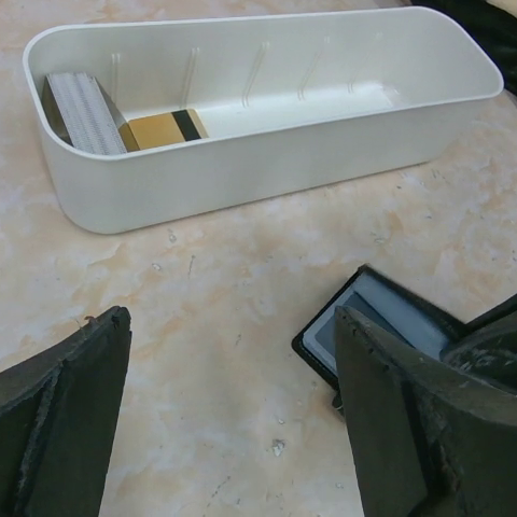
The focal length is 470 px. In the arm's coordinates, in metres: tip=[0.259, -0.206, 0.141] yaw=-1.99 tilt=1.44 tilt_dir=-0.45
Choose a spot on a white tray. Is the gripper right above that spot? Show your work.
White tray: pixel (335, 96)
Spot straight below the gripper: (180, 417)
Error right in the picture ≈ 0.122 m
Error up in the picture ≈ 0.283 m
Picture right, in the arm's axes = (cos(yaw), sin(yaw)) = (cos(-1.99), sin(-1.99)) = (-0.407, -0.913)
Picture up, in the arm's axes = (-sin(yaw), cos(yaw)) = (0.913, -0.407)
Move = error right × picture right + error up × picture up = 0.122 × (-0.407, -0.913) + 0.283 × (0.913, -0.407) = (0.209, -0.227) m
Goal = tip + move = (0.259, -0.206) + (0.209, -0.227) = (0.468, -0.433) m
Distance to move = √(0.209² + (-0.227)²) = 0.309 m
Lined up (within 0.02 m)? 0.309 ≥ 0.02, so no
